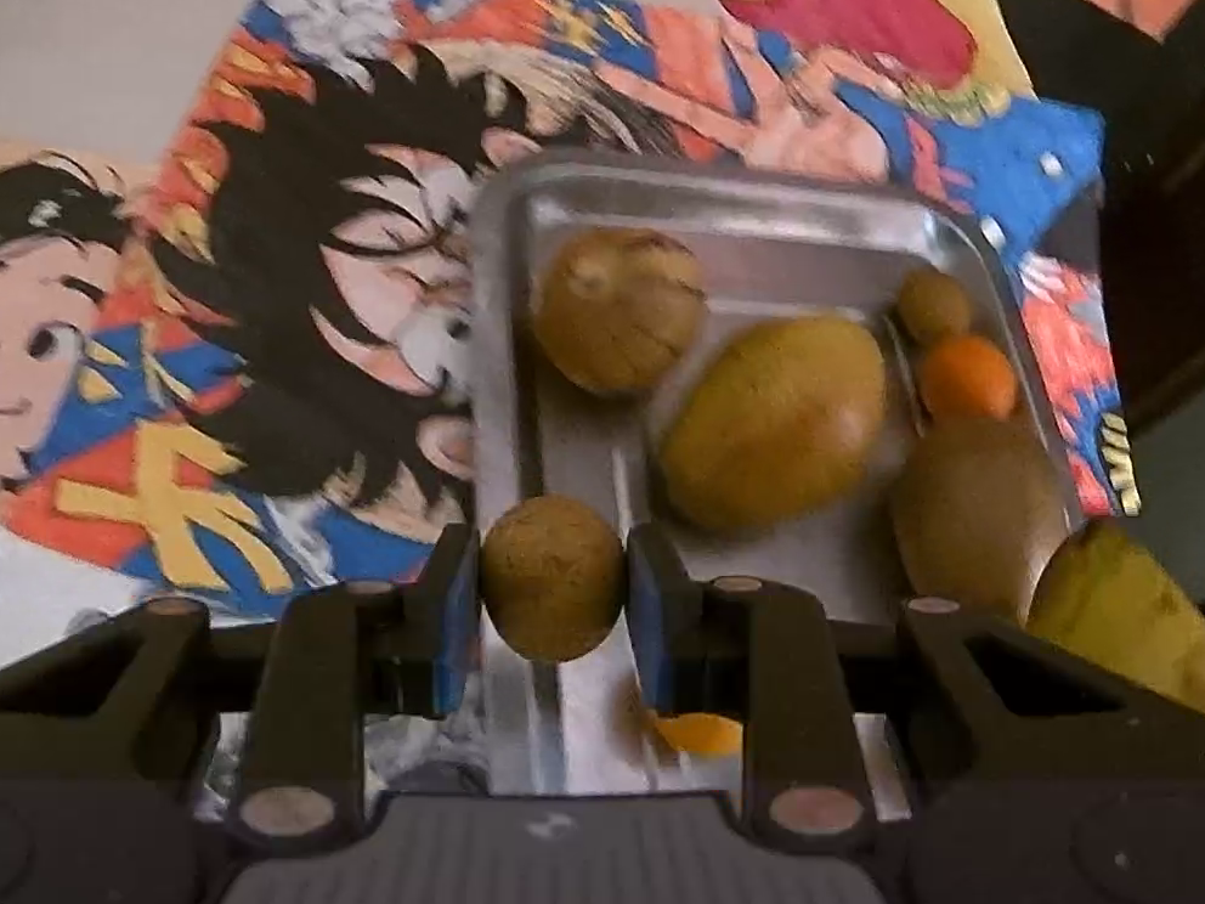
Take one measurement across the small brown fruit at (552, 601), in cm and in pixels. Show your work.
Physical size ≈ 2.8 cm
Edge pixels: (552, 495), (552, 665)
Size in the image = 665 − 495 = 170 px
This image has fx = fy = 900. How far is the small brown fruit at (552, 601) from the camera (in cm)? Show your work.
Depth = focal length × physical size ÷ size in the image = 900 × 2.8 ÷ 170 = 14.8 cm
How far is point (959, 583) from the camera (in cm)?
22.3
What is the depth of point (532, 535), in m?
0.14
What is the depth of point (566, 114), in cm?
32.6
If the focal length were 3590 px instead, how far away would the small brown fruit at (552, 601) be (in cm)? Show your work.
Depth = focal length × physical size ÷ size in the image = 3590 × 2.8 ÷ 170 = 59.1 cm
